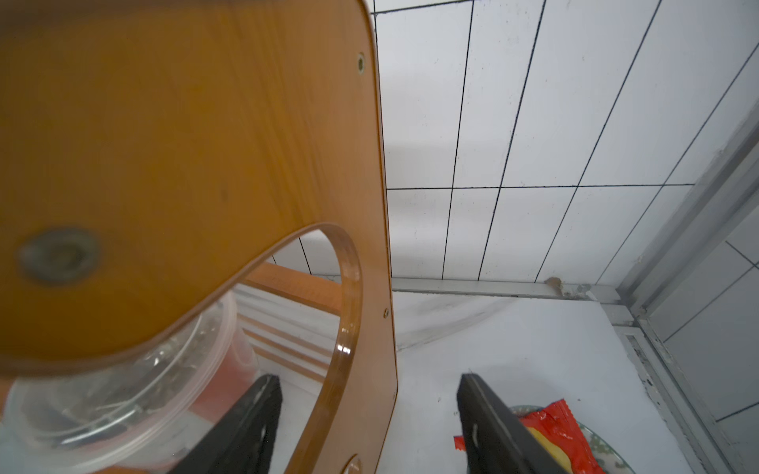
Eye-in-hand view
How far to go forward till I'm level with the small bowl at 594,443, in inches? about 1.9 in
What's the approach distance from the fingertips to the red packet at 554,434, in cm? about 5.3 cm
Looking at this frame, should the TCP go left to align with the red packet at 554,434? no
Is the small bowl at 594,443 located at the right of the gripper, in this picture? yes
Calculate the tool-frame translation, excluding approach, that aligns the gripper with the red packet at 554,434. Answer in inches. right by 5.3 in, then down by 4.8 in
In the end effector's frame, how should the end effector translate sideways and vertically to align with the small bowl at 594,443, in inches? right by 6.4 in, then down by 4.9 in
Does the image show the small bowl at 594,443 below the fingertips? yes
